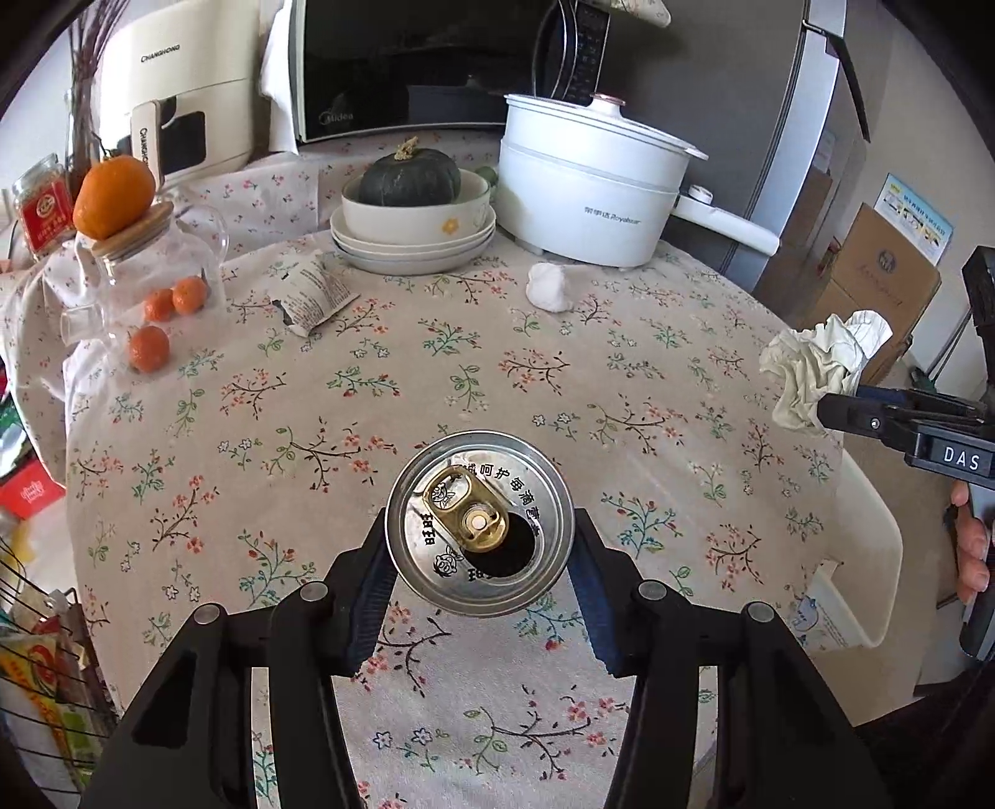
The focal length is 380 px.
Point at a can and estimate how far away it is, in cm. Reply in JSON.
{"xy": [478, 529], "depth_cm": 8.9}
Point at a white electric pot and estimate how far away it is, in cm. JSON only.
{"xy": [589, 187], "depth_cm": 31.9}
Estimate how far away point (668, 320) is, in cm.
36.1
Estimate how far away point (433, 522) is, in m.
0.09
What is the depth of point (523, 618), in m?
0.17
